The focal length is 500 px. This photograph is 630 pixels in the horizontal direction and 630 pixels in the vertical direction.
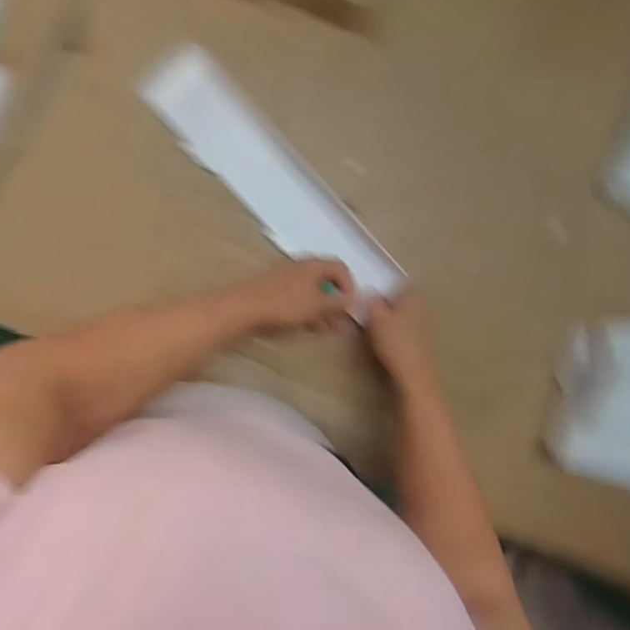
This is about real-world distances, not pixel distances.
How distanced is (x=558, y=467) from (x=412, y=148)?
1.300ft

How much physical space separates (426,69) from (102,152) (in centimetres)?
36.8

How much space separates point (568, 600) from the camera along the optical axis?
1052 millimetres

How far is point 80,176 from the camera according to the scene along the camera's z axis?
1.804 ft

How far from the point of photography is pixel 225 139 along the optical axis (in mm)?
513

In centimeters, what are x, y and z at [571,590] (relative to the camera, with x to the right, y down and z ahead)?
(53.7, 57.6, 105.2)

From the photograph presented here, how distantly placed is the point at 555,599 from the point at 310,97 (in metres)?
1.134

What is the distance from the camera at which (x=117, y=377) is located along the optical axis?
13.79 inches

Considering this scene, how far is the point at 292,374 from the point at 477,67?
38.7cm

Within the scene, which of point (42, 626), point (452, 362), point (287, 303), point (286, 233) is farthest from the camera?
point (452, 362)

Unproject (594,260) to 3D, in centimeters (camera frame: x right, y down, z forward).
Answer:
(32.0, -6.2, 56.8)

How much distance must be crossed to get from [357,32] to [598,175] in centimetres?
31.6

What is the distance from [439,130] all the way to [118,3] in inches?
14.29

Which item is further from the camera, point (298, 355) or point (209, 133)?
point (298, 355)

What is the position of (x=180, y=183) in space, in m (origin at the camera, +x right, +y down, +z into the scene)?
(-0.155, -0.152, 0.580)

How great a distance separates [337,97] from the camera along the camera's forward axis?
1.913 ft

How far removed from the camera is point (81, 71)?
0.523 meters

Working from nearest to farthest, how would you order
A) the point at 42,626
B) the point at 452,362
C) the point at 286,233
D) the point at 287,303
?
the point at 42,626 < the point at 287,303 < the point at 286,233 < the point at 452,362

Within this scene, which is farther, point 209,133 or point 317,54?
point 317,54

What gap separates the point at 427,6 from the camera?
21.27 inches

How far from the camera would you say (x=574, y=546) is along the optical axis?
64.4 cm

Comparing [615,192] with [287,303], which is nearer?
[287,303]

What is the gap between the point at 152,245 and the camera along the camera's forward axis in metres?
0.592
